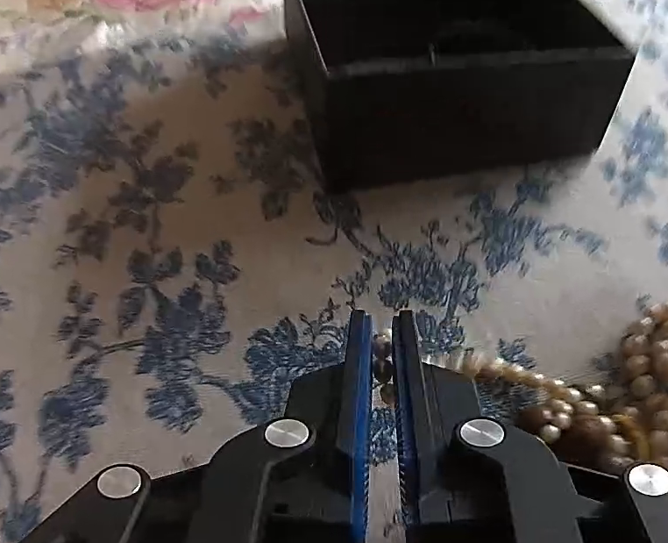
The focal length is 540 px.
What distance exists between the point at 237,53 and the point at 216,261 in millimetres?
136

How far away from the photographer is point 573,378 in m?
0.162

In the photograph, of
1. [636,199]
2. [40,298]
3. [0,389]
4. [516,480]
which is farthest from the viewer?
[636,199]

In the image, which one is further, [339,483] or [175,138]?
[175,138]

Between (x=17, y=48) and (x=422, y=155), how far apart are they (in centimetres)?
91.3

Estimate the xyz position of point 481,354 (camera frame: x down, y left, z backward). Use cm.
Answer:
(2.8, -4.7, -16.9)

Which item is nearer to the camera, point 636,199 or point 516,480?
point 516,480

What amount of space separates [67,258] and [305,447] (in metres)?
0.152

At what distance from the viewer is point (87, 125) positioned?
0.238 m

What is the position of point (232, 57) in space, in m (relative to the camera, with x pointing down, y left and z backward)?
(-0.111, 0.055, -0.267)

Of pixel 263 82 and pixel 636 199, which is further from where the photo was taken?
pixel 263 82

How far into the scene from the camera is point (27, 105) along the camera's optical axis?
0.247m

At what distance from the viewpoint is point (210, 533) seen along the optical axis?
6.4cm

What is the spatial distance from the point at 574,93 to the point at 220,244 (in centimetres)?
14.8

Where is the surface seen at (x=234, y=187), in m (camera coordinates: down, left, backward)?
(-0.033, 0.040, -0.213)

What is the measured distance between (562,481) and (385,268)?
4.92 inches

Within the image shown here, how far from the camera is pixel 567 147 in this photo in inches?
8.43

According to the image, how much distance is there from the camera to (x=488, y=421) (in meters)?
0.084

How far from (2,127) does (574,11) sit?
0.958 ft

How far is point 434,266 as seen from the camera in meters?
0.190

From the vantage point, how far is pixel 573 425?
0.457 feet

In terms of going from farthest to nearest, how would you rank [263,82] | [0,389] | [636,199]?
[263,82] → [636,199] → [0,389]

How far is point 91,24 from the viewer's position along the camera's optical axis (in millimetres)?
819
